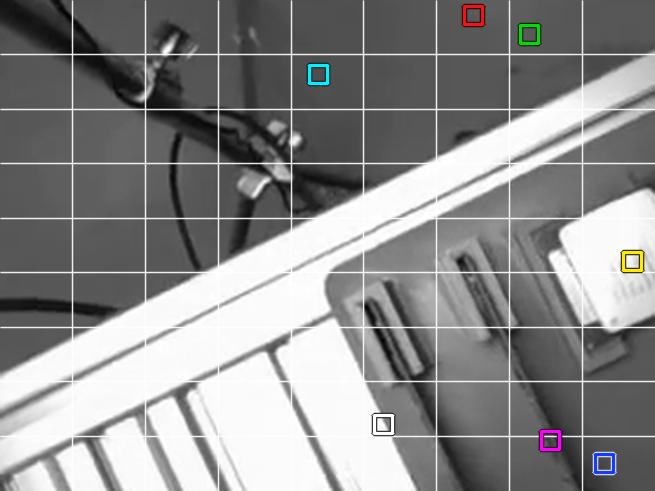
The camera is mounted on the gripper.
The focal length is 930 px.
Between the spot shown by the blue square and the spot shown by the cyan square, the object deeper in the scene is the spot shown by the cyan square.
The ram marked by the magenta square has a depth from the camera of 0.320 m.
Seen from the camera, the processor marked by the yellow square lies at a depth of 0.313 m.
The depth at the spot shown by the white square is 0.340 m.
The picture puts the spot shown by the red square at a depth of 1.227 m.
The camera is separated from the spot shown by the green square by 1.210 m.
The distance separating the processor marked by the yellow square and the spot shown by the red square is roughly 0.969 m.
